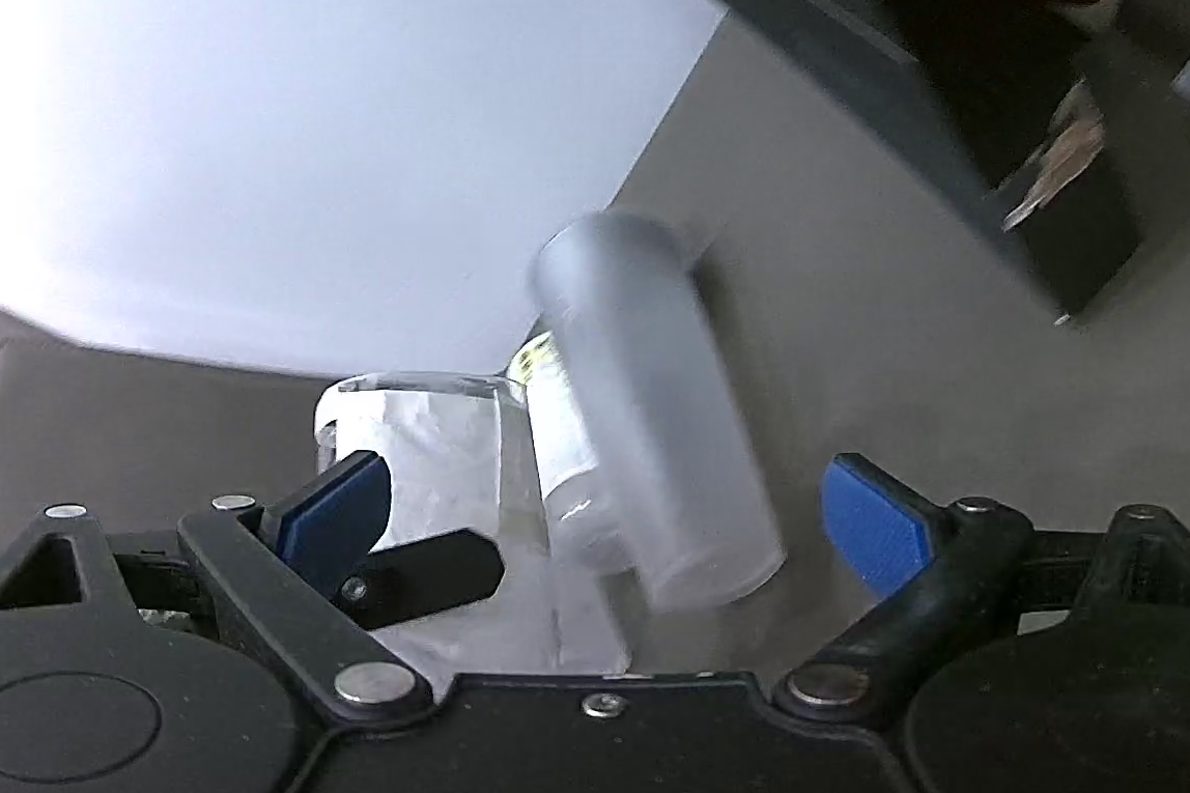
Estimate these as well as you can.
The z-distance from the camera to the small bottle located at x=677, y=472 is 11.5 in.
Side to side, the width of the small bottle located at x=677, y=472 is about 2.6 in.
